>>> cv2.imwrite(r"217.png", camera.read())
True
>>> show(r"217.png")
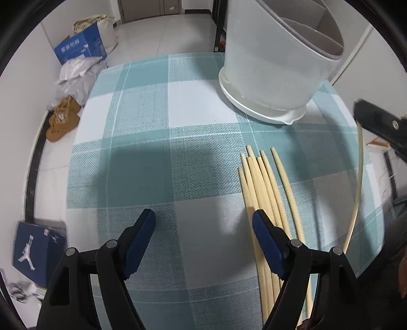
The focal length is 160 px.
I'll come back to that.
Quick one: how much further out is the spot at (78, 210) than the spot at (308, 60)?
0.043 meters
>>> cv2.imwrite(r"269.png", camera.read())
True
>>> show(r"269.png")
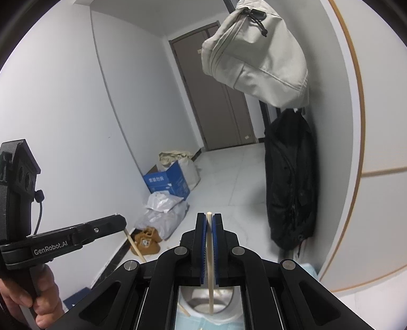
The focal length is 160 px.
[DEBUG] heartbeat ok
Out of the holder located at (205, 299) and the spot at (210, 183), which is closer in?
The holder located at (205, 299)
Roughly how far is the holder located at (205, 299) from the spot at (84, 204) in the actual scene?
1.077 meters
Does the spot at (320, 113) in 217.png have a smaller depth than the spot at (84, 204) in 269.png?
Yes
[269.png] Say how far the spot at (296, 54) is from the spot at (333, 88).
0.093 meters
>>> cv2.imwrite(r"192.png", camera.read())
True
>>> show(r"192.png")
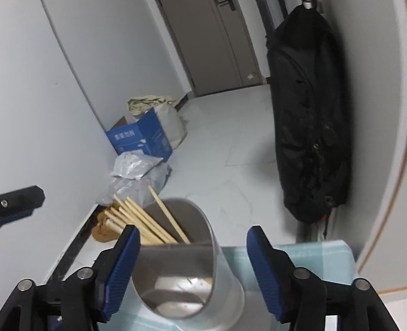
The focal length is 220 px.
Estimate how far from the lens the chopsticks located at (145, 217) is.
0.246 meters
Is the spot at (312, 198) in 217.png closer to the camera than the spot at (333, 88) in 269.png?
Yes
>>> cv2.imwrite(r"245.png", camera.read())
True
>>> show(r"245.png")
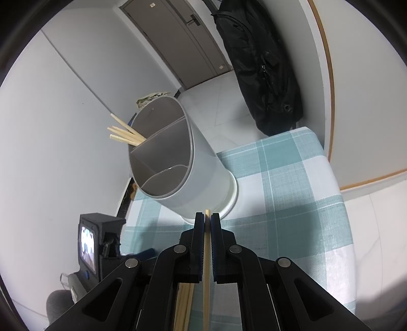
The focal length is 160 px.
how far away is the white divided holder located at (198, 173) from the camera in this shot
0.176 meters
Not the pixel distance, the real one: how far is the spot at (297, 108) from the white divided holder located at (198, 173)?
0.363 meters
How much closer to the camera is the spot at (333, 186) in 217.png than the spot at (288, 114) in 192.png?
0.204 meters
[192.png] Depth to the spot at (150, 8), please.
1.986 meters
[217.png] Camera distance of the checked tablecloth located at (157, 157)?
0.137 meters
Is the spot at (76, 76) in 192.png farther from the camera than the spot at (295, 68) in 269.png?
Yes
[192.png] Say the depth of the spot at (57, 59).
1.024 meters
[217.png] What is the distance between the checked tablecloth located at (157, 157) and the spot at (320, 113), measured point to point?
0.234 meters
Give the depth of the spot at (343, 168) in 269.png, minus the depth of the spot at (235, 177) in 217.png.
0.060 meters
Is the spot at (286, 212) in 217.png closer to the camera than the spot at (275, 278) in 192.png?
No
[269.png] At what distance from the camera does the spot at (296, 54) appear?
0.206 meters
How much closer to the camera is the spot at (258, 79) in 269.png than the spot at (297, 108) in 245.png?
0.074 meters
